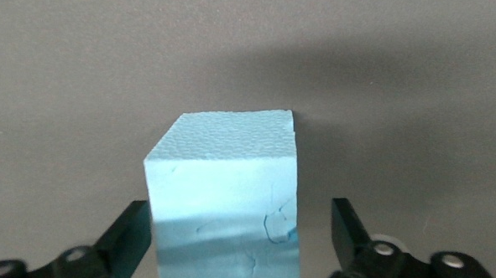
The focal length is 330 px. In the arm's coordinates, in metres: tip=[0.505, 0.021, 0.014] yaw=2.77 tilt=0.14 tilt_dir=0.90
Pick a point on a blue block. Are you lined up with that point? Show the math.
Blue block: pixel (222, 200)
Where the gripper would land: (242, 221)
Gap right in the image ≈ -0.002 m
Gap up in the image ≈ 0.036 m
Image right, in the arm's axes = (cos(yaw), sin(yaw)) = (cos(2.77), sin(2.77)) = (-0.932, 0.363)
Image up, in the arm's axes = (-sin(yaw), cos(yaw)) = (-0.363, -0.932)
Move = gap right · image right + gap up · image up = -0.002 · (-0.932, 0.363) + 0.036 · (-0.363, -0.932) = (-0.011, -0.034) m
New position = tip + move = (0.505, 0.021) + (-0.011, -0.034) = (0.494, -0.013) m
Distance to move = √((-0.011)² + (-0.034)²) = 0.036 m
Lined up (within 0.02 m)? 0.036 ≥ 0.02, so no
